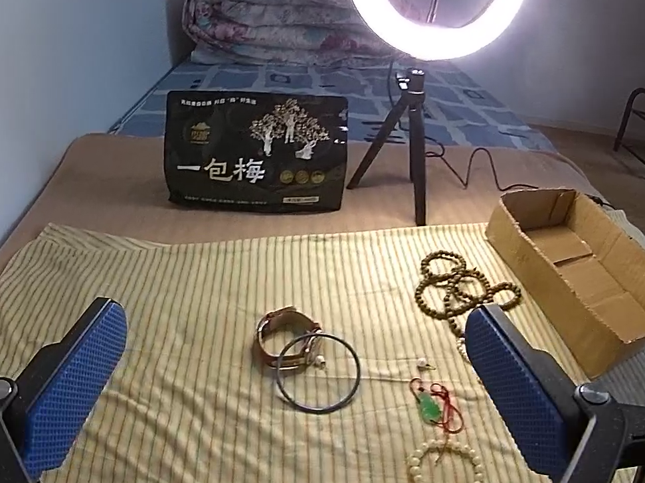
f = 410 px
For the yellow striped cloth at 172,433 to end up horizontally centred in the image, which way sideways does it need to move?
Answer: right
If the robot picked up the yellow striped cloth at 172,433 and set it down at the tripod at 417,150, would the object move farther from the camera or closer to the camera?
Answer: farther
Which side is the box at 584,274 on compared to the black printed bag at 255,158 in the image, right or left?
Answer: right
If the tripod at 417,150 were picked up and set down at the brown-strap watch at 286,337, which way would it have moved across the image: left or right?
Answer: left
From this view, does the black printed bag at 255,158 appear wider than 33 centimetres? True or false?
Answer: false
